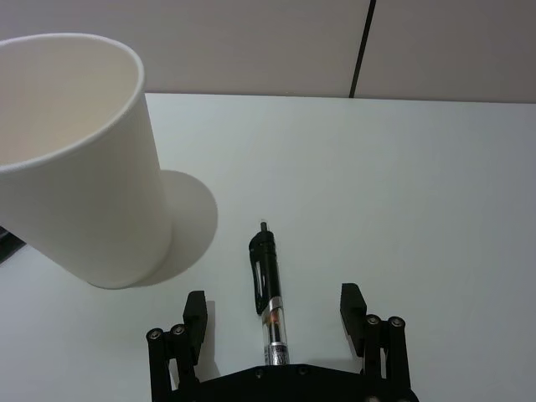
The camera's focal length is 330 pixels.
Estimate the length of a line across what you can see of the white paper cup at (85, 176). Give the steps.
Physical size ≈ 12.3 cm
Edges: (85, 34), (85, 280)
Size in pixels = 280 - 34 = 246 px
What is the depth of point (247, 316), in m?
0.191
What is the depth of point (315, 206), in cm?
23.3
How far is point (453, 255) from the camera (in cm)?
21.1
